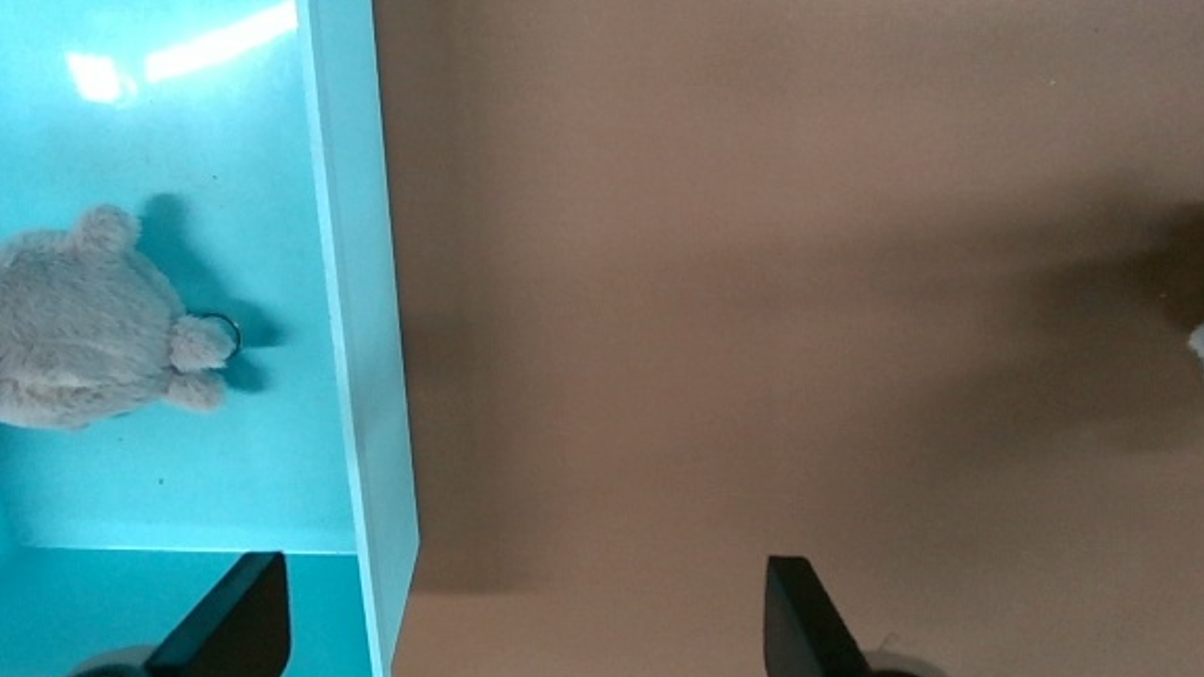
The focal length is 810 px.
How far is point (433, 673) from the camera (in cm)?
44.7
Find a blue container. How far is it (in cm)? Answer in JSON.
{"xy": [136, 30], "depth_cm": 34.0}
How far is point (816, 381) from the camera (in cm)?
38.1
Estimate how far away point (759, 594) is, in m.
0.421
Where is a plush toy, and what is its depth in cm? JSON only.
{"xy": [65, 333], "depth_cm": 32.2}
